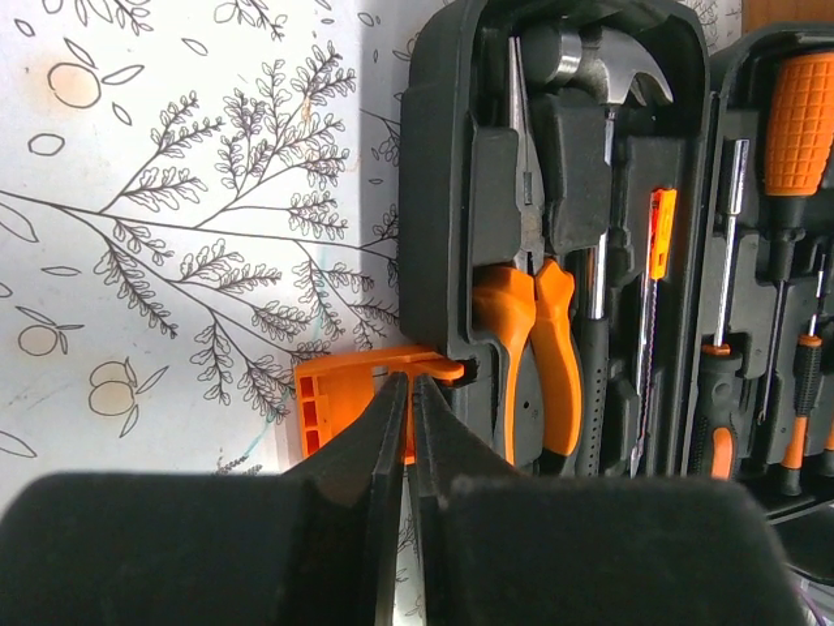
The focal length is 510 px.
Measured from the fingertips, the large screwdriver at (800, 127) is 23 centimeters away.
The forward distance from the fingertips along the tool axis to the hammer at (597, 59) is 10 centimeters.
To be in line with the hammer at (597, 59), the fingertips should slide 6 centimeters right.
